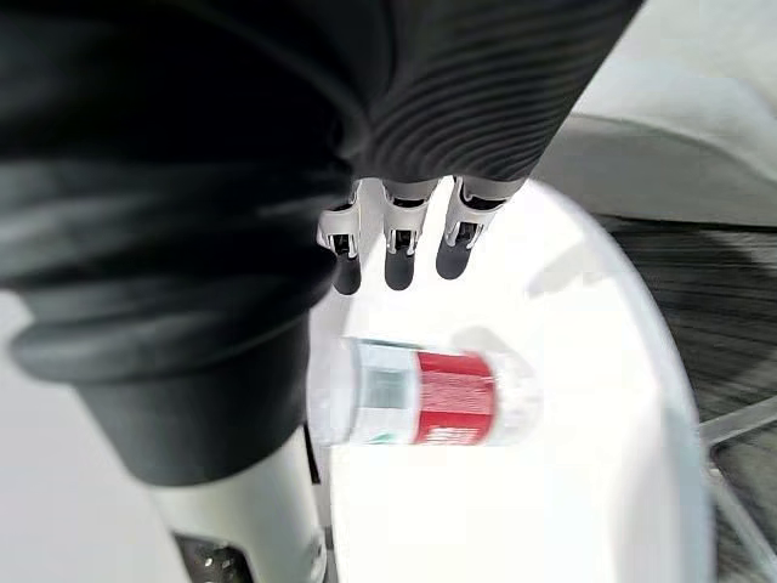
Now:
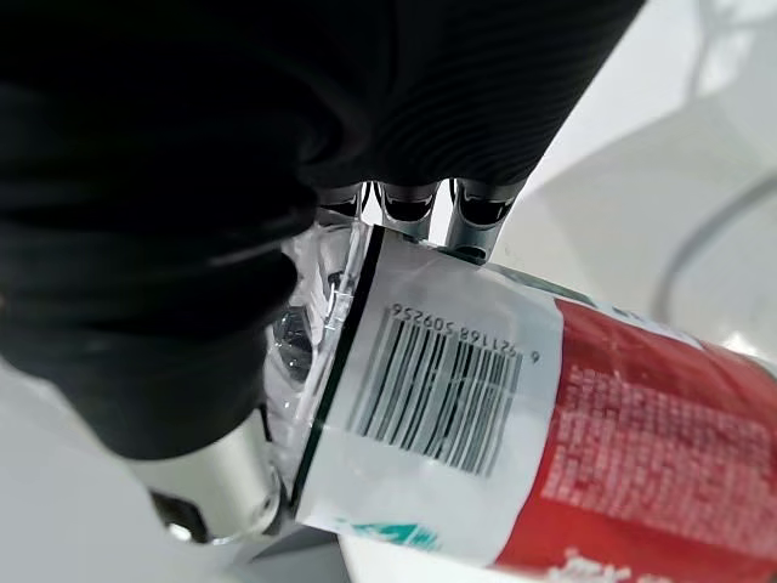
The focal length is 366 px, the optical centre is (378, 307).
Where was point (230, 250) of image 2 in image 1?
on the gripper
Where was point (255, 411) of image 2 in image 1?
on the gripper
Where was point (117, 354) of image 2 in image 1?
on the gripper
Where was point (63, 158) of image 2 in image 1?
on the gripper
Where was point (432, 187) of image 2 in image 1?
on the gripper
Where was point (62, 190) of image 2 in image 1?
on the gripper
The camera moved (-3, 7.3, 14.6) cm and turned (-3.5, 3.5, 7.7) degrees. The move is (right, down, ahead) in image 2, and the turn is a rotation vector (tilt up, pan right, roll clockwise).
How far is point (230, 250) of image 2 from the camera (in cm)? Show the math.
In image 1: it moves with the camera, so can't triangulate
Estimated depth ≈ 4.8 cm
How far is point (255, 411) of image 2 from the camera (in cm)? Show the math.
In image 1: it moves with the camera, so can't triangulate
Estimated depth ≈ 6.7 cm
